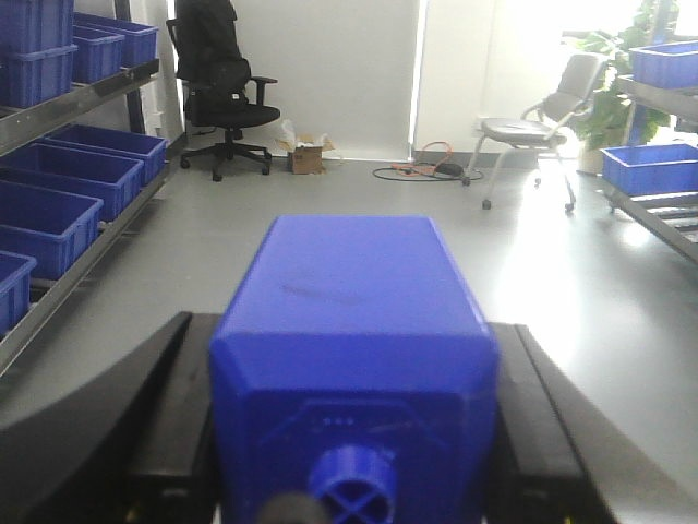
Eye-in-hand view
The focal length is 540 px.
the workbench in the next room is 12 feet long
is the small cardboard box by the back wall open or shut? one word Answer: open
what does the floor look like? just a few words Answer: smooth, shiny and grey
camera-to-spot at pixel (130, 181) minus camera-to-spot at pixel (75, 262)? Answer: 42.4 cm
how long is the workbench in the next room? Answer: it's 12 feet long.
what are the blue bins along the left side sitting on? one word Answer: shelves
